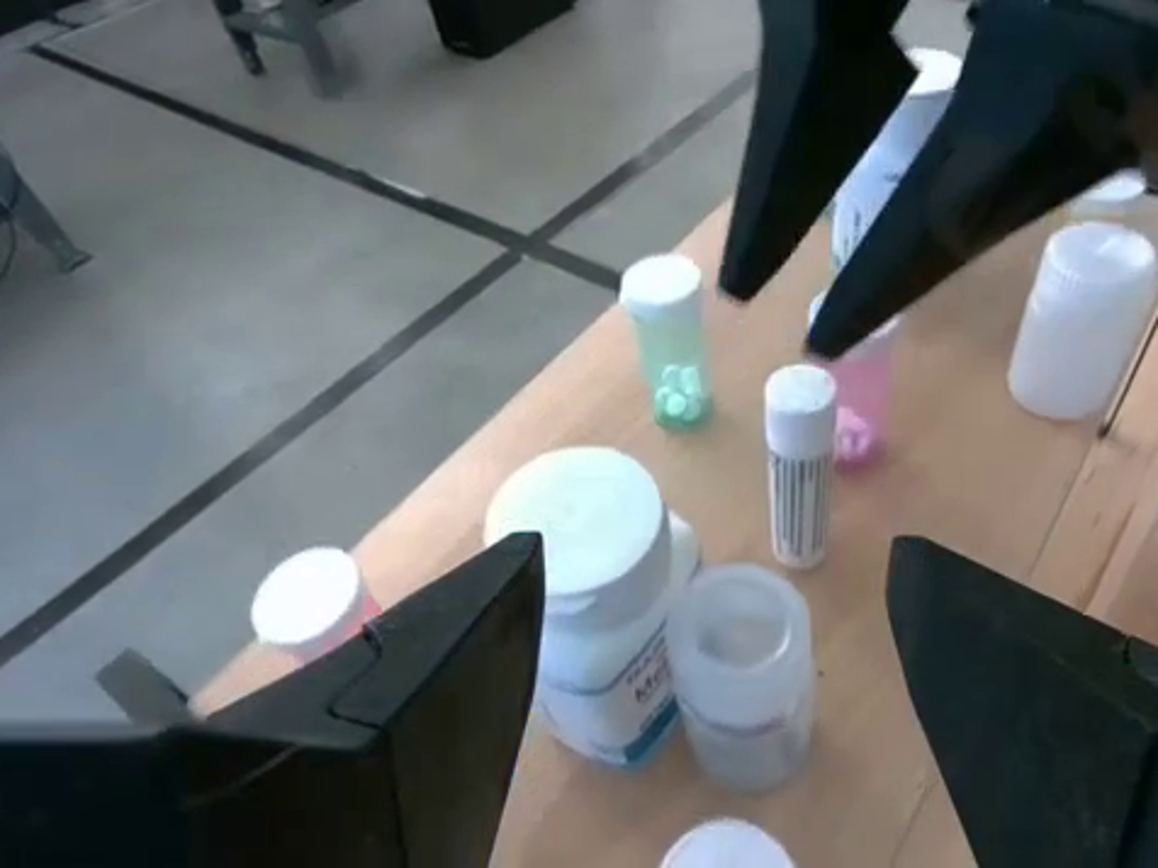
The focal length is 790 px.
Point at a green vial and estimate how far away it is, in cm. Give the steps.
Pixel: (667, 339)
Opposite edges: (637, 343), (705, 337)
Size in pixels = √((705 - 637)² + (343 - 337)²) = 68 px
Actual size ≈ 2.3 cm
Depth = focal length · actual size / size in pixels = 790 · 2.3 / 68 = 26.7 cm
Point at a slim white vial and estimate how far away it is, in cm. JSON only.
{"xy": [799, 463], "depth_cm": 20.9}
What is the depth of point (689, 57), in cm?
281.5
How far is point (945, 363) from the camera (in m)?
0.299
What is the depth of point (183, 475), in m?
1.736
